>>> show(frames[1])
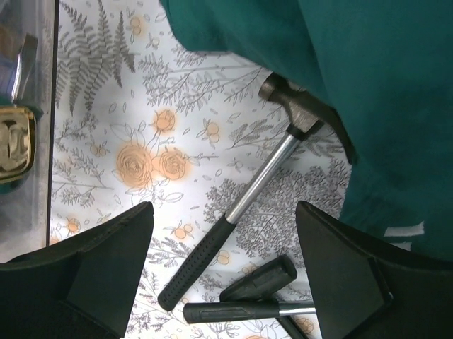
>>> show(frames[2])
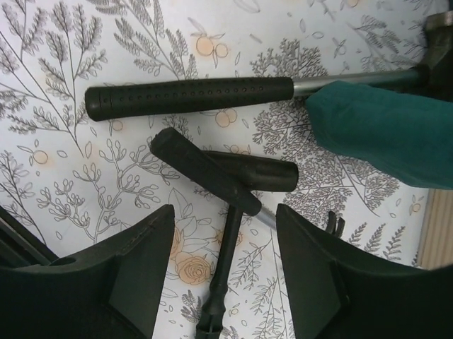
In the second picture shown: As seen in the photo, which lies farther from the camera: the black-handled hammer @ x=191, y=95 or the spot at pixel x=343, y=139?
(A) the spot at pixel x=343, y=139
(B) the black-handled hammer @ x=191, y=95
B
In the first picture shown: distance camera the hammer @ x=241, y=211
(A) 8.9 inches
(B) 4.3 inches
A
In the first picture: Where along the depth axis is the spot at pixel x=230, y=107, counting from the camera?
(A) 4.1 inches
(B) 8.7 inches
B
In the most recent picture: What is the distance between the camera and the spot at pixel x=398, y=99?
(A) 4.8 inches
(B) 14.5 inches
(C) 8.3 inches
A
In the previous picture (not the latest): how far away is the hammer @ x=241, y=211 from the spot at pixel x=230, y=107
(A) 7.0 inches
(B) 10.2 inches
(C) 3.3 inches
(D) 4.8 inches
C
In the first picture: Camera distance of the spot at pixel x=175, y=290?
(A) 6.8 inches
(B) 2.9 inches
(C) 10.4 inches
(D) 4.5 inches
C
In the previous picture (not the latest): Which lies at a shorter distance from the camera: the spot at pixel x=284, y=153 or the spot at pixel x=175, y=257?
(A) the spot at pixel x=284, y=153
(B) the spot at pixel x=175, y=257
A
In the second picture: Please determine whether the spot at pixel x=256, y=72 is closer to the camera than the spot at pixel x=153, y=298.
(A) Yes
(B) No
B
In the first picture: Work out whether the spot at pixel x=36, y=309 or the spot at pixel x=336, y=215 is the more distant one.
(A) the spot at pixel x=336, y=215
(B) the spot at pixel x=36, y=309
A
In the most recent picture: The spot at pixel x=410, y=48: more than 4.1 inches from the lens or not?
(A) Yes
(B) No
A
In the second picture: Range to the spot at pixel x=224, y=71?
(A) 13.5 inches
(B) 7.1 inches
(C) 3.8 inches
B
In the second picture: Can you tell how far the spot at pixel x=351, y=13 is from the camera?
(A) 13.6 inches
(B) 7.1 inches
B
